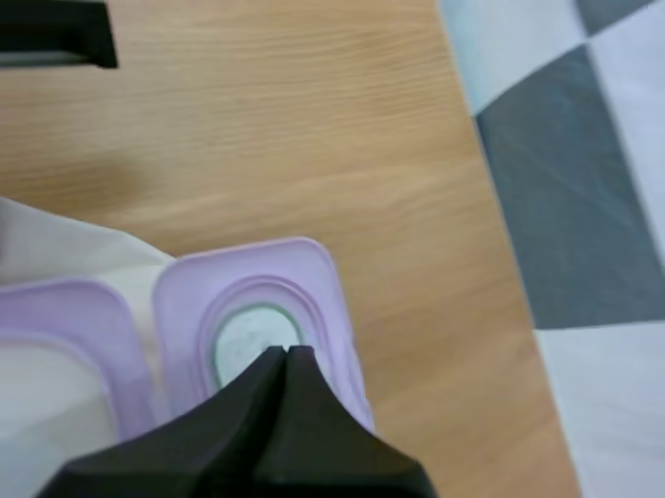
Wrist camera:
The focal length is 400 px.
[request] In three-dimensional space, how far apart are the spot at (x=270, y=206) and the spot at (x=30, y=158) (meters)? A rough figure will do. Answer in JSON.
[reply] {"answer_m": 0.11}
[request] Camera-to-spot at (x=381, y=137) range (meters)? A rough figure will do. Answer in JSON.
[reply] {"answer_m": 0.25}
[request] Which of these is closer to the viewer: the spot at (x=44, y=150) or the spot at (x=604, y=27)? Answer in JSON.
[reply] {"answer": "spot at (x=44, y=150)"}
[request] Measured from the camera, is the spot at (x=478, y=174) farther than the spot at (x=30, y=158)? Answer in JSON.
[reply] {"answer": true}
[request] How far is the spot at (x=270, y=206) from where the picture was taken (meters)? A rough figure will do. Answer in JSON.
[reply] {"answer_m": 0.21}
